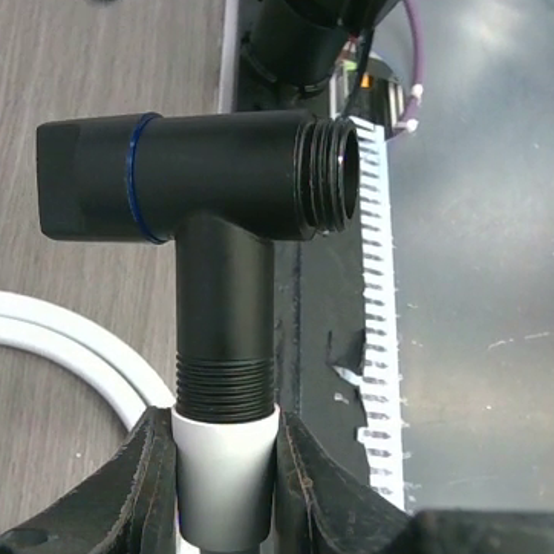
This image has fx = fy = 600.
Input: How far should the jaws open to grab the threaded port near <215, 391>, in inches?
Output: I'd put it at 0.5 in.
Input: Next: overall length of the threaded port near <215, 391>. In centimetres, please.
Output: 1.9 cm, roughly.
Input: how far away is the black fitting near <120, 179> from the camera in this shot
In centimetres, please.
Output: It's roughly 11.1 cm from the lens.
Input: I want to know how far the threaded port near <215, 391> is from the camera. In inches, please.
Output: 4.5 in from the camera.
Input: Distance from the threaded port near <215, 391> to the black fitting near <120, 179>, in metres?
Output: Best guess: 0.043 m.
